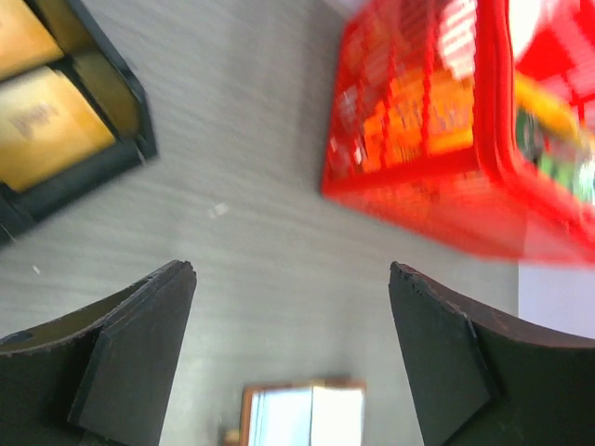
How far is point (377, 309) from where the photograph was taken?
19.35 inches

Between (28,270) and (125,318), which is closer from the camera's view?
(125,318)

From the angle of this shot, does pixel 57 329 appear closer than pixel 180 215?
Yes

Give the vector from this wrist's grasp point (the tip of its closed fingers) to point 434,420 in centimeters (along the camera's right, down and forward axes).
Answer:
(4.2, 3.8, -4.6)

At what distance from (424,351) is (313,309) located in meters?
0.32

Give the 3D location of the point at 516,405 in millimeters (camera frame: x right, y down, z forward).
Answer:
(40, 33, 67)

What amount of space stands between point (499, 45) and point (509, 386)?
277 mm

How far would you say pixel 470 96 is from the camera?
278 mm

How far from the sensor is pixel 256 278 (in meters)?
0.39

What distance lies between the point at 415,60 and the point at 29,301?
1.289 ft

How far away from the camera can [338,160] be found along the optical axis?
438 mm

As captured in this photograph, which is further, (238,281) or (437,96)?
(238,281)

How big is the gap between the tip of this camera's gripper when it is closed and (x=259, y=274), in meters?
0.25

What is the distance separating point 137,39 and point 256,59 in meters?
0.13

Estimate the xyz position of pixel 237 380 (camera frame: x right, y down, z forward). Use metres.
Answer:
(-0.060, 0.154, 0.361)

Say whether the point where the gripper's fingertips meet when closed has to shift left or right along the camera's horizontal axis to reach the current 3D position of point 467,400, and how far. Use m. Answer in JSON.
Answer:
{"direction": "right", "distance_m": 0.042}

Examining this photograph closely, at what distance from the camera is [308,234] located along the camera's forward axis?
0.44 m

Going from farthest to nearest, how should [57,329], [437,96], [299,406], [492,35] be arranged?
[299,406]
[437,96]
[492,35]
[57,329]

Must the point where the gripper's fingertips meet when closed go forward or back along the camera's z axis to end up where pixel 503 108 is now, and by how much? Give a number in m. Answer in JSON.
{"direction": "forward", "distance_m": 0.103}

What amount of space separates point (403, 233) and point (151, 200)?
14.24 inches

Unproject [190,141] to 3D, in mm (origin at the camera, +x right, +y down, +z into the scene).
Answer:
(-107, -83, 361)

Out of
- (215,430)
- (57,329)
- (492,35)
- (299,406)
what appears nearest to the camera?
(57,329)

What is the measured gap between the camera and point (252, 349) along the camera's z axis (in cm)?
37.5

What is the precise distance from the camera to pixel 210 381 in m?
0.34

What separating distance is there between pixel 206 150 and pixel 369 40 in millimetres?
240

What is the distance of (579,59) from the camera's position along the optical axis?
50.1cm

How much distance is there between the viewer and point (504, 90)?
255mm
